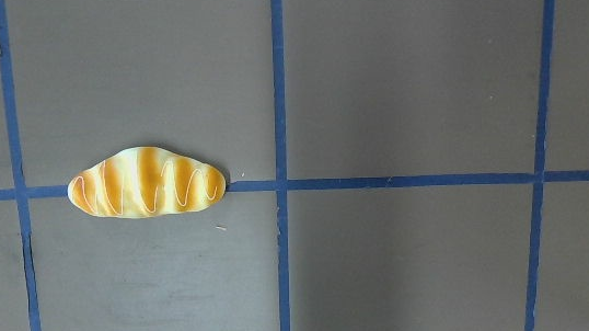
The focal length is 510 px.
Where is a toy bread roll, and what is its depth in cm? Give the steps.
Pixel: (146, 184)
Edges: (67, 191), (221, 172)
Apparent span = √((221 − 67)² + (191 − 172)²) = 155 px
Physical span ≈ 13.6 cm
Depth = focal length × physical span ÷ apparent span = 510 × 13.6 ÷ 155 = 44.7 cm
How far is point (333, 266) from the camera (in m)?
0.483
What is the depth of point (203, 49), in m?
0.445
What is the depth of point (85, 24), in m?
0.439
